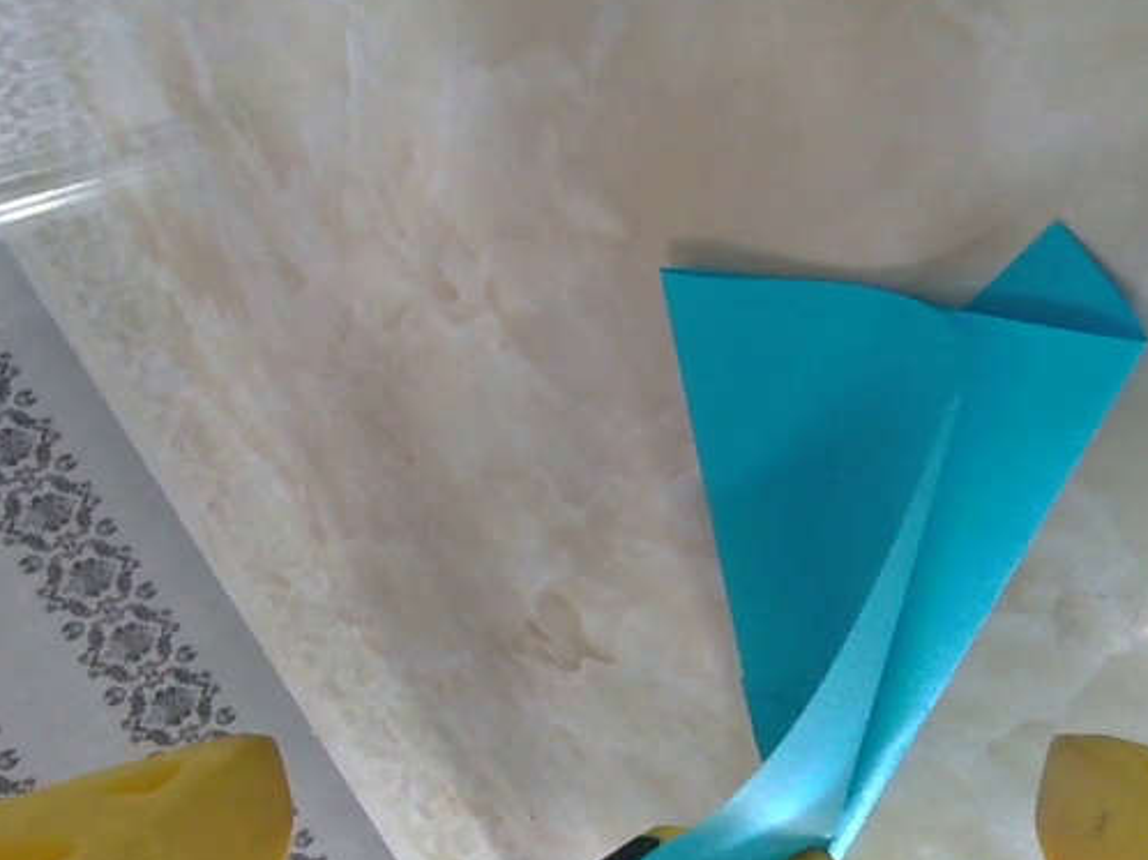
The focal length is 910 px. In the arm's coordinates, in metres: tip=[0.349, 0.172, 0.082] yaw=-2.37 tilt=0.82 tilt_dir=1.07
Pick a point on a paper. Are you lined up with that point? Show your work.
Paper: at (893, 441)
Where the gripper would land if lowered straight down: (1001, 474)
Offset right in the image ≈ -0.018 m
Offset up in the image ≈ -0.004 m
Image right, in the arm's axes = (cos(yaw), sin(yaw)) = (cos(-2.37), sin(-2.37)) = (-0.717, -0.697)
Image up, in the arm's axes = (-sin(yaw), cos(yaw)) = (0.697, -0.717)
Move = offset right · image right + offset up · image up = -0.018 · (-0.717, -0.697) + (-0.004) · (0.697, -0.717) = (0.010, 0.015) m
Target = tip + move = (0.349, 0.172) + (0.010, 0.015) = (0.359, 0.187) m
Distance to move = √(0.010² + 0.015²) = 0.018 m
Lined up (within 0.02 m)? 0.018 < 0.02, so yes
